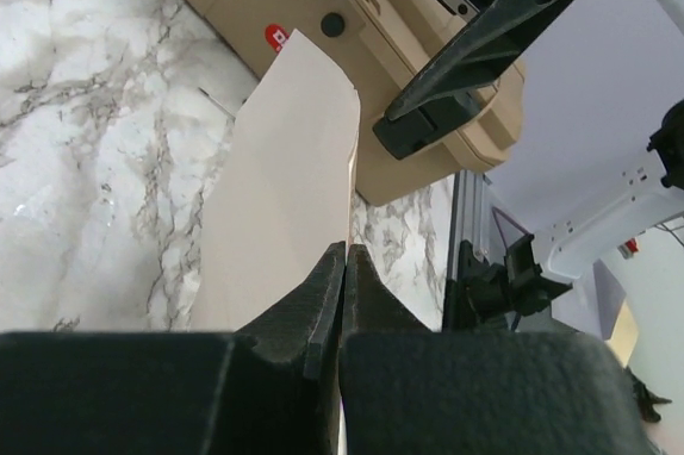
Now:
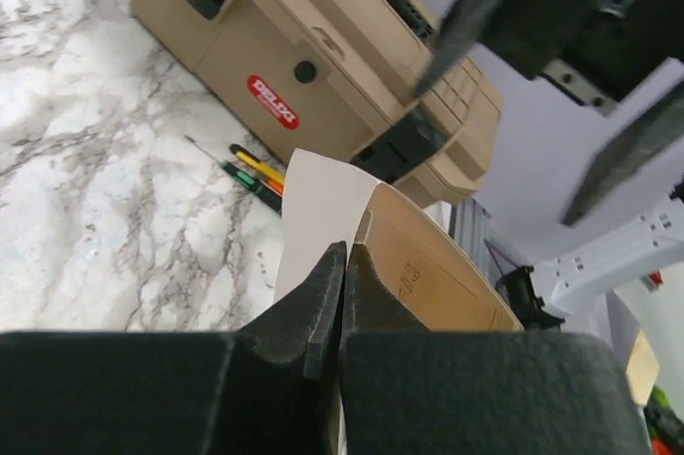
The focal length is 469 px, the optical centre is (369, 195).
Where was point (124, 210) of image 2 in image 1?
[139, 169]
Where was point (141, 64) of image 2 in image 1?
[148, 5]
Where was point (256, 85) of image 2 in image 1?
[276, 35]
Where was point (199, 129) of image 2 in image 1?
[212, 81]
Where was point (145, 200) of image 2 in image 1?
[161, 158]
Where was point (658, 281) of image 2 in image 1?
[633, 249]
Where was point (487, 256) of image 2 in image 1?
[490, 225]
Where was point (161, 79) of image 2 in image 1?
[170, 22]
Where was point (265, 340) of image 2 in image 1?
on the gripper
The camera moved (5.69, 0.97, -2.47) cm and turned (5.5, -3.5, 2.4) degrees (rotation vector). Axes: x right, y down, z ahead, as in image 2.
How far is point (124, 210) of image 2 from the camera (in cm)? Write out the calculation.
Match in image 1: (139, 169)
Lens distortion: small
Corrected for the turn = (139, 169) rotated by (-5.5, 3.5, -2.4) degrees = (174, 223)
Disparity in x = 174 - 124 = 50 px
Pixels from centre = 174 - 369 = -195 px
Depth = (focal length * move right - pixels from centre * move ahead) / disparity = (469 * 5.69 - (-195) * (-2.47)) / 50 = (2668.61 - 481.65) / 50 = 2186.96 / 50 = 43.7 cm
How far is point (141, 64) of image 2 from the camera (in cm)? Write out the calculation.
Match in image 1: (148, 5)
Lens distortion: small
Corrected for the turn = (148, 5) rotated by (-5.5, 3.5, -2.4) degrees = (182, 68)
Disparity in x = 182 - 141 = 41 px
Pixels from centre = 182 - 369 = -187 px
Depth = (focal length * move right - pixels from centre * move ahead) / disparity = (469 * 5.69 - (-187) * (-2.47)) / 41 = (2668.61 - 461.89) / 41 = 2206.72 / 41 = 53.8 cm
